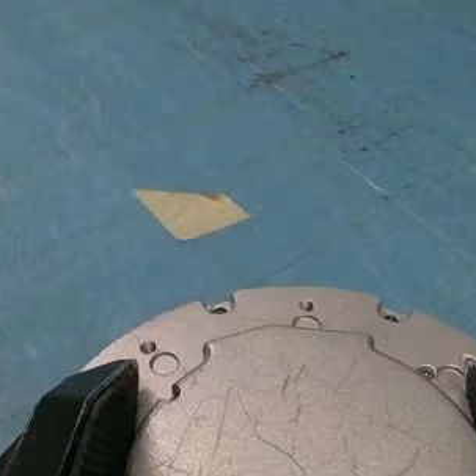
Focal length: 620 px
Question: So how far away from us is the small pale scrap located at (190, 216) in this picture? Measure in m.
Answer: 0.179 m.

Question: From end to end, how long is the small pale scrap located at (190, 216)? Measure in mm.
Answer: 27 mm.

